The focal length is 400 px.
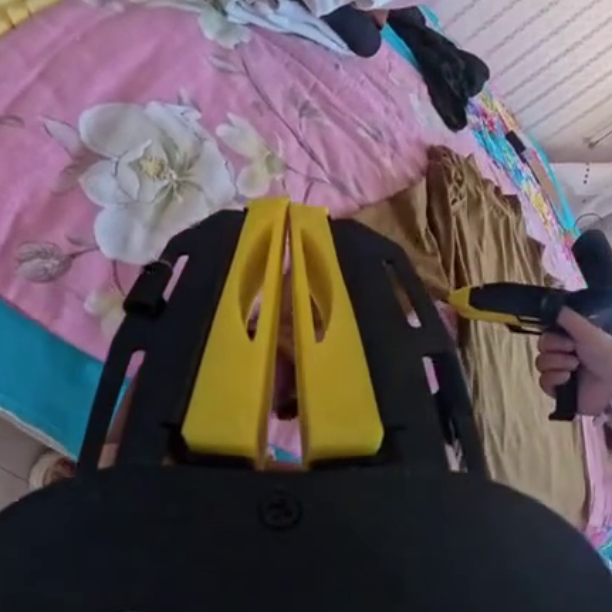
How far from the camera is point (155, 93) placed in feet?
0.797

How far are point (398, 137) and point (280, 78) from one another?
224 millimetres

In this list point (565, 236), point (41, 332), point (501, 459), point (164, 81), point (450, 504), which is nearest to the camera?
point (450, 504)

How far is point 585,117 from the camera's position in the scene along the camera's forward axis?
5.875 ft

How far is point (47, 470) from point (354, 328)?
28.22 inches

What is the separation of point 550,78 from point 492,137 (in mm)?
1141

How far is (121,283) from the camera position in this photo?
0.213 meters

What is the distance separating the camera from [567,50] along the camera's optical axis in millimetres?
1524

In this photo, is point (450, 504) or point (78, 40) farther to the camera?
point (78, 40)

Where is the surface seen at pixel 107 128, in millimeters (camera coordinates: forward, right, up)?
(215, -127, 105)

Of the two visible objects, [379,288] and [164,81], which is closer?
[379,288]

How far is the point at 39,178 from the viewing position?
18.5cm

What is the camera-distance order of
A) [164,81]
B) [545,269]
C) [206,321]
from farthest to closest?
1. [545,269]
2. [164,81]
3. [206,321]

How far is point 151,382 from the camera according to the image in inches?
2.87

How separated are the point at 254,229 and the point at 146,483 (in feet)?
0.225

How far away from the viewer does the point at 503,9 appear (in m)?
1.443

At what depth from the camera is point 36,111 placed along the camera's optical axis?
0.608 ft

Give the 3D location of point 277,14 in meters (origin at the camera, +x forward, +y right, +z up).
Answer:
(0.392, -0.034, 0.346)

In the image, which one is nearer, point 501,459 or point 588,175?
point 501,459

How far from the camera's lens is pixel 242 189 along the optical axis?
0.915 feet

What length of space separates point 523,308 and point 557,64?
6.958ft

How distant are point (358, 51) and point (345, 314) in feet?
1.924

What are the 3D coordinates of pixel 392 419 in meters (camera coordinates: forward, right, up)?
(0.071, 0.015, -0.021)
